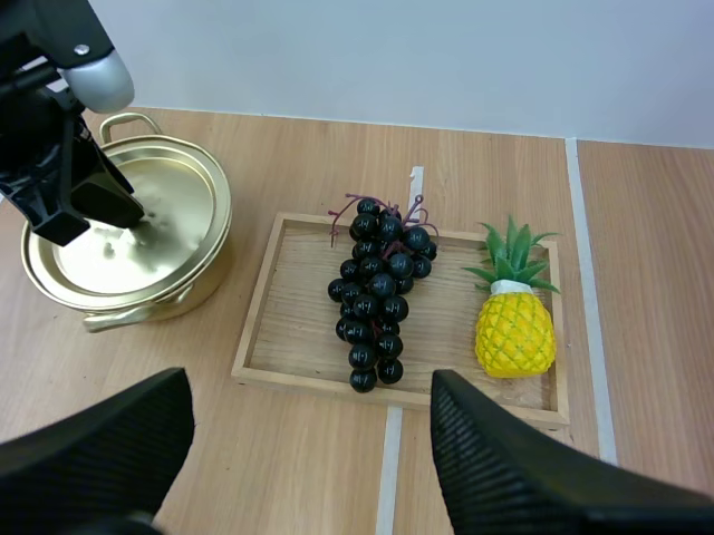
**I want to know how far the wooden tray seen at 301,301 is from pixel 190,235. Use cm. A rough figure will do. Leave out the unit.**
11

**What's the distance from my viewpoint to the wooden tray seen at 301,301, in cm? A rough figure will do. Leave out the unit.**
39

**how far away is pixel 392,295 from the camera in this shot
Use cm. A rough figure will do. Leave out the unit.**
34

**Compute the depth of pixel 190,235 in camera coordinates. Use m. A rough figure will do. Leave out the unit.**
0.35

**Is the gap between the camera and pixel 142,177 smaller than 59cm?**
Yes.

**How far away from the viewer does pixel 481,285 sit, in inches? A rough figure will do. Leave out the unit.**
15

